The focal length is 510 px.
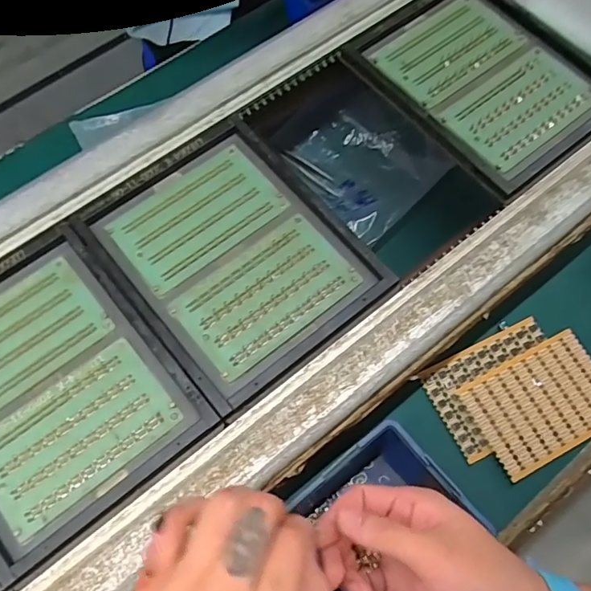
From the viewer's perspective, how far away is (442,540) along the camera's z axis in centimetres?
27.7

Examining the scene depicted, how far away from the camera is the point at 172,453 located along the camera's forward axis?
364 mm

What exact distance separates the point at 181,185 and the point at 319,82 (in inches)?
9.44

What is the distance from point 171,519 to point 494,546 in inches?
7.33

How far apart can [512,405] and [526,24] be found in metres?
0.371

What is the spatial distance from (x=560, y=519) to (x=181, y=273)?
4.017ft

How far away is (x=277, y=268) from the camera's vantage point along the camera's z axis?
43.0 cm

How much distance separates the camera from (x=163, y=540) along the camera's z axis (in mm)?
242

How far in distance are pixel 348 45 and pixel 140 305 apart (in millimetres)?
325

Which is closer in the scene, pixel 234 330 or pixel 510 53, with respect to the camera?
pixel 234 330

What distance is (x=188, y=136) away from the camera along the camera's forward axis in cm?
47.8

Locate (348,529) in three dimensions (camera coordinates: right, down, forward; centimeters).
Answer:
(3.1, 13.5, 28.5)

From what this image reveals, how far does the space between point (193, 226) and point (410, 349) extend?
21.1cm

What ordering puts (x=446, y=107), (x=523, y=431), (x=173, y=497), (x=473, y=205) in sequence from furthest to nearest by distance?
(x=473, y=205) → (x=446, y=107) → (x=523, y=431) → (x=173, y=497)

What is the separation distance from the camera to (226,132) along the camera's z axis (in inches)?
18.94

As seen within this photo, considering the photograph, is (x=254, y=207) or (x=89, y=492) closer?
(x=89, y=492)

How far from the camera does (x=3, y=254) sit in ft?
1.402

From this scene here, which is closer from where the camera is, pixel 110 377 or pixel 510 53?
pixel 110 377

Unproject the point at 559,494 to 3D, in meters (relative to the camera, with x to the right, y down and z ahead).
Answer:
(0.209, 0.158, 0.396)

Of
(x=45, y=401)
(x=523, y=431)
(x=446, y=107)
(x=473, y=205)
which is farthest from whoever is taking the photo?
(x=473, y=205)

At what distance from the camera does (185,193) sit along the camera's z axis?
1.527ft

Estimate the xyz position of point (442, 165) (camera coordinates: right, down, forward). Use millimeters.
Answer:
(155, -136, 562)

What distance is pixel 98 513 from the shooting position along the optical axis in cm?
35.1
